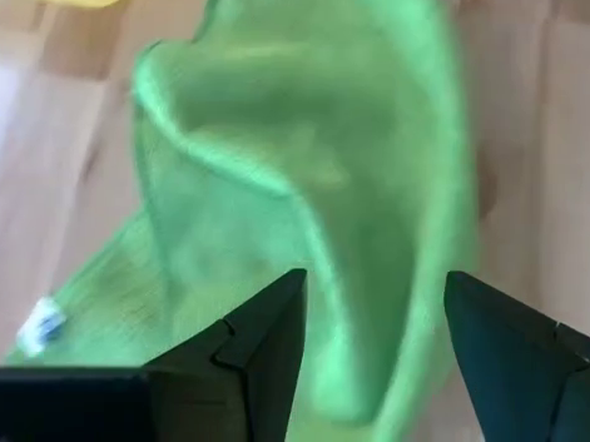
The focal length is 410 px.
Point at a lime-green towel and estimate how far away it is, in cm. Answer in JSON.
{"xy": [307, 179], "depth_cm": 18.3}
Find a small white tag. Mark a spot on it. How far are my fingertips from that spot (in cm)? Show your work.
Where the fingertips would meet: pixel (385, 291), depth ≈ 11.0 cm
Small white tag: pixel (40, 328), depth ≈ 18.8 cm
Forward = object depth - fingertip depth = 18.8 - 11.0 = 7.8 cm
Right of the fingertips ≈ -15.5 cm
Down from the fingertips ≈ 3.2 cm
Straight-line distance = √(forward² + right² + down²) = √(7.8² + (-15.5)² + 3.2²) = 17.6 cm
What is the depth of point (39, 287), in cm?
19.5
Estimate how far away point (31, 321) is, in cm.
19.0
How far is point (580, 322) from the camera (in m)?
0.190
